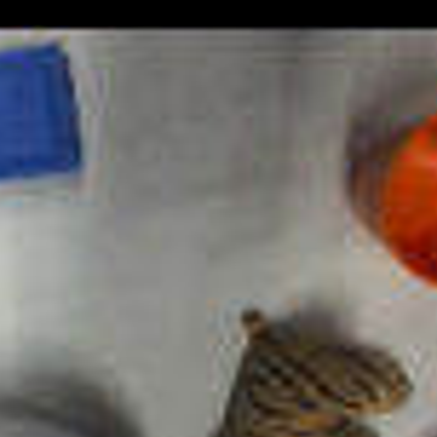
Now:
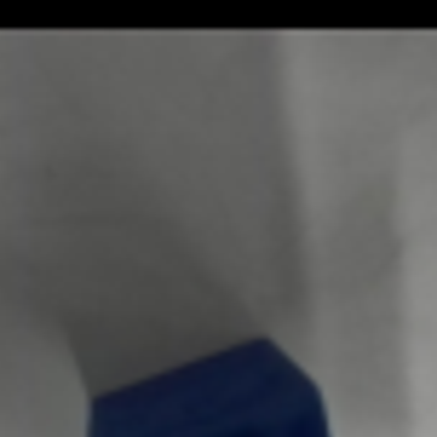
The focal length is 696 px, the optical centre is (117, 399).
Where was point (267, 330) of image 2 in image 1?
[65, 54]
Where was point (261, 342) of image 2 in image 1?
[59, 58]
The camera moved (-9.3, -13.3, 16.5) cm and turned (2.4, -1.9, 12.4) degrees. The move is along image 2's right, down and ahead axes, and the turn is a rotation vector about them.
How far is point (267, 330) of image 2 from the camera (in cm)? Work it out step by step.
In image 1: (65, 54)
Lens distortion: small
Corrected for the turn = (65, 54) rotated by (-2.4, 1.9, -12.4) degrees = (21, 107)
Parallax in x = 21 - 267 = -246 px
Pixels from centre = 21 - 117 = -96 px
Depth = (focal length × move right - pixels from centre × move ahead) / parallax = (696 × (-9.3) - (-96) × 16.5) / (-246) = (-6472.8 - (-1584)) / (-246) = -4888.8 / (-246) = 19.9 cm
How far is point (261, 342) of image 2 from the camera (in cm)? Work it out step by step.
In image 1: (59, 58)
Lens distortion: small
Corrected for the turn = (59, 58) rotated by (-2.4, 1.9, -12.4) degrees = (16, 112)
Parallax in x = 16 - 261 = -245 px
Pixels from centre = 16 - 117 = -101 px
Depth = (focal length × move right - pixels from centre × move ahead) / parallax = (696 × (-9.3) - (-101) × 16.5) / (-245) = (-6472.8 - (-1666.5)) / (-245) = -4806.3 / (-245) = 19.6 cm
